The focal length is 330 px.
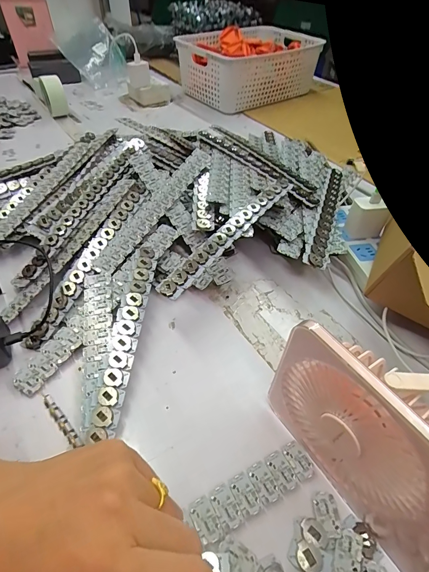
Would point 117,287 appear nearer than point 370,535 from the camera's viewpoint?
No

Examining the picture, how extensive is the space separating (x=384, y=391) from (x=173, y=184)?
37.9 cm

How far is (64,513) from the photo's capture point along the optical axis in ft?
0.488

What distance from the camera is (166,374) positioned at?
0.336 m

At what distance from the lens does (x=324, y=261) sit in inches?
15.86

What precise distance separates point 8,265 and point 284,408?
397mm

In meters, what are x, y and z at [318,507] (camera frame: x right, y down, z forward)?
(0.083, 0.177, 0.261)

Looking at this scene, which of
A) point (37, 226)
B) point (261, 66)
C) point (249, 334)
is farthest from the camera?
point (261, 66)

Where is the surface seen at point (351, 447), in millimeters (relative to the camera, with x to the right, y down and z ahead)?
(97, 114, 232)

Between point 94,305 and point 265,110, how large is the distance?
77.1cm

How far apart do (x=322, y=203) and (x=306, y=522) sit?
1.259 ft

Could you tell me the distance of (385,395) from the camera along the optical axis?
0.193 m

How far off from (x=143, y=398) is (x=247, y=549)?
14.6 centimetres

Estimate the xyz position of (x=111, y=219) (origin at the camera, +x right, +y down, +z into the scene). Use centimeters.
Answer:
(-13.9, -8.9, 43.9)

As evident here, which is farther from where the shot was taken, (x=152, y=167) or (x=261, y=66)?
(x=261, y=66)

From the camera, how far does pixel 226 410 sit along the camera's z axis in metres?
0.320

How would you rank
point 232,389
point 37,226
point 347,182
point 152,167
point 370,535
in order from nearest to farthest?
1. point 370,535
2. point 232,389
3. point 37,226
4. point 152,167
5. point 347,182

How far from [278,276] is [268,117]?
0.656m

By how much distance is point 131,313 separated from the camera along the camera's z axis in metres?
0.357

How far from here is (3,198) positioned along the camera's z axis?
50.2 centimetres

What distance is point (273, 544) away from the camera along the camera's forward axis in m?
0.245

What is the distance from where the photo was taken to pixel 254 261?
1.527ft
